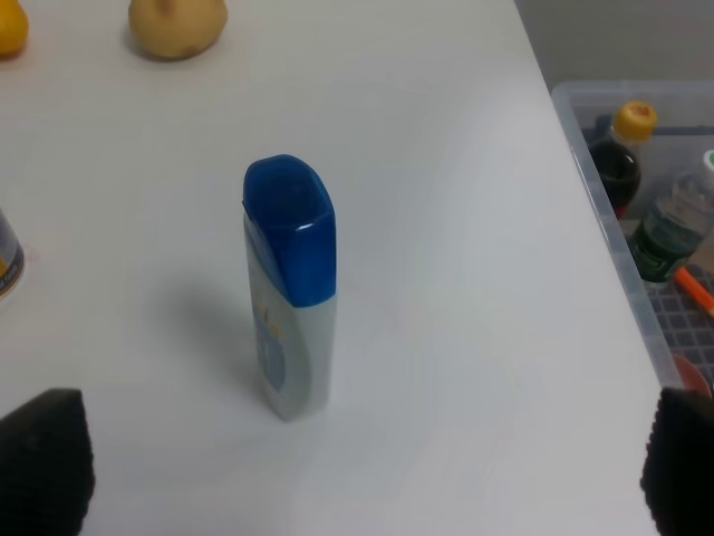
> The length of the blue cap at pixel (291, 288) is what? In inches, please. Tell me briefly.
close to 2.5 in
> Guess how far the blue cap at pixel (291, 288) is from the lens. In inches, please. Tell me briefly.
It's about 11.0 in away.
